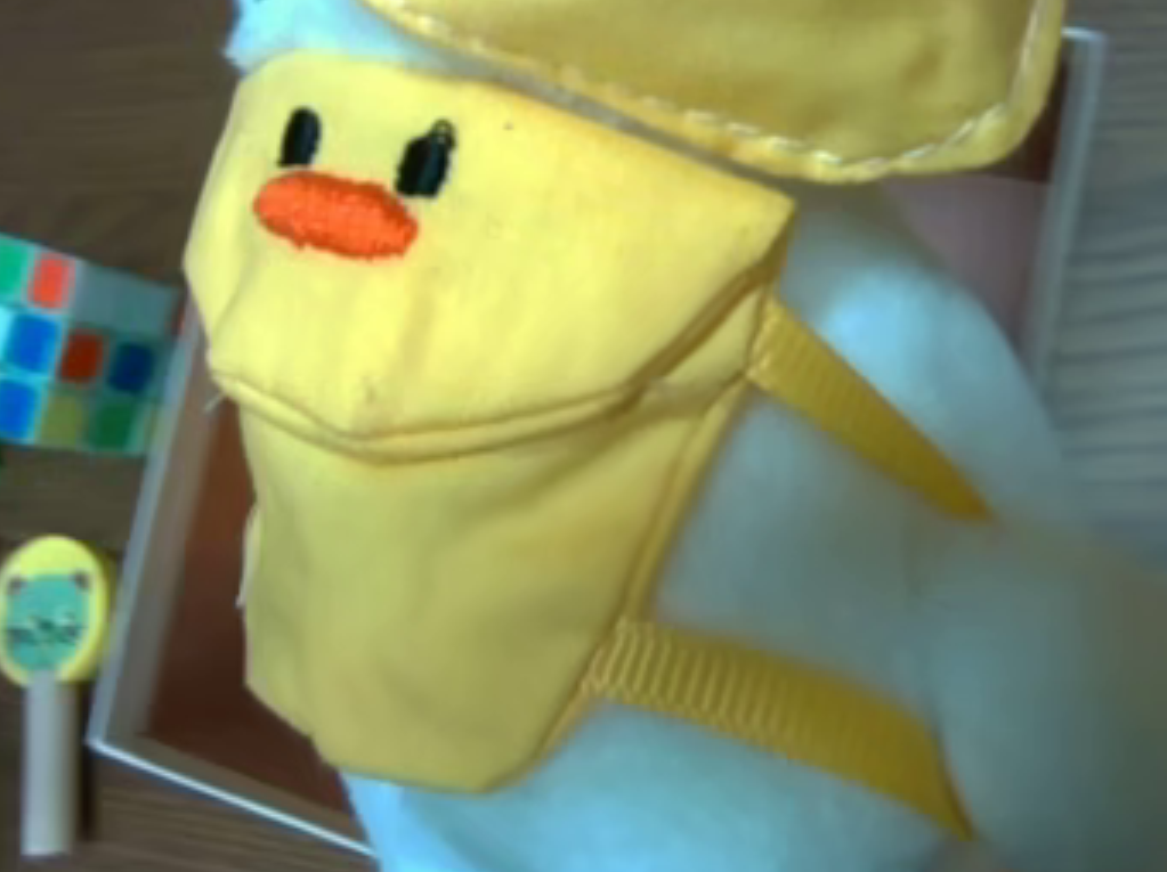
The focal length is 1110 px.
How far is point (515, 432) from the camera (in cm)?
7.2
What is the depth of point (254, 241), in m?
0.079
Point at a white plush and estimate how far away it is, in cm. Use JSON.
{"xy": [727, 860], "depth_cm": 7.1}
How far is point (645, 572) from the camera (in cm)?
7.4
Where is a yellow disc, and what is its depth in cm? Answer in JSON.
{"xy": [42, 596], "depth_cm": 36.8}
